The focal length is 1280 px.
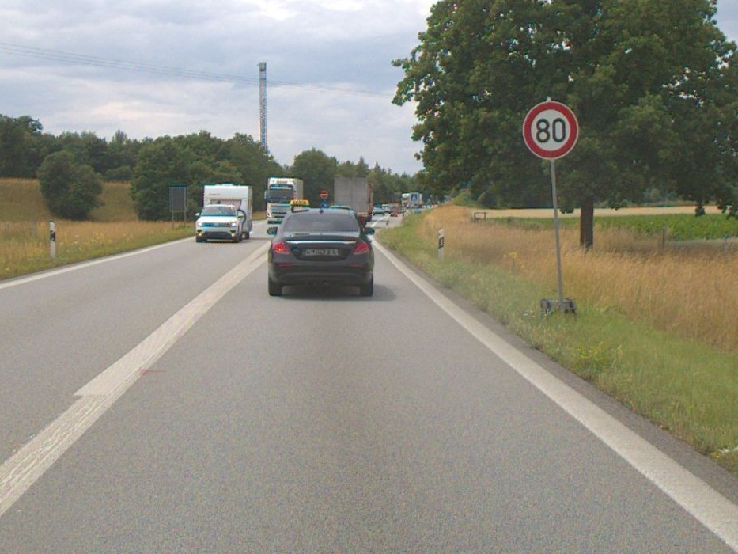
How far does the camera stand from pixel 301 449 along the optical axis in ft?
26.4

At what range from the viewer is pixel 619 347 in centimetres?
1372

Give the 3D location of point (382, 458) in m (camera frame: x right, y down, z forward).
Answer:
(0.08, 1.05, 7.86)

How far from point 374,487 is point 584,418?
2.93 m

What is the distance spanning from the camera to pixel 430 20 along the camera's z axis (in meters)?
41.9

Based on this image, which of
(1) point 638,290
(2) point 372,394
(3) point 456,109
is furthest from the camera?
(3) point 456,109

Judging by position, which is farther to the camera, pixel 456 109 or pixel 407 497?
pixel 456 109

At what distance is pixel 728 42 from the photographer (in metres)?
41.4

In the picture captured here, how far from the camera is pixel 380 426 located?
353 inches

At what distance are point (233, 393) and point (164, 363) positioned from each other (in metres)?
2.08

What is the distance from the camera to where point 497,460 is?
793 centimetres

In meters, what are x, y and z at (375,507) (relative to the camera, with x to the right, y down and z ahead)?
(0.03, 1.12, 6.63)

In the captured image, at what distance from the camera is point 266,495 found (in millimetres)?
6820

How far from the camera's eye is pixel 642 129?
36.1 meters

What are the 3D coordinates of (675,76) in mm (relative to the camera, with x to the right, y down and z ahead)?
(9045, -5636, 37681)

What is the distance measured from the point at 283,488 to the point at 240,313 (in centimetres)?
1163

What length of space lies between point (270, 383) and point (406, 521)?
16.0ft

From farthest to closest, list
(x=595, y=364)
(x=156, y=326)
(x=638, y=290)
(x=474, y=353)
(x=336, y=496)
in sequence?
(x=638, y=290)
(x=156, y=326)
(x=474, y=353)
(x=595, y=364)
(x=336, y=496)

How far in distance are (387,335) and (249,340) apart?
6.01ft

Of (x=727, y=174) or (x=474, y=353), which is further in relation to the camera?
(x=727, y=174)

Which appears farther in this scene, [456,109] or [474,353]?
[456,109]

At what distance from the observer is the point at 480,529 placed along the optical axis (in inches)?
245

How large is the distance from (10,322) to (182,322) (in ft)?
7.34
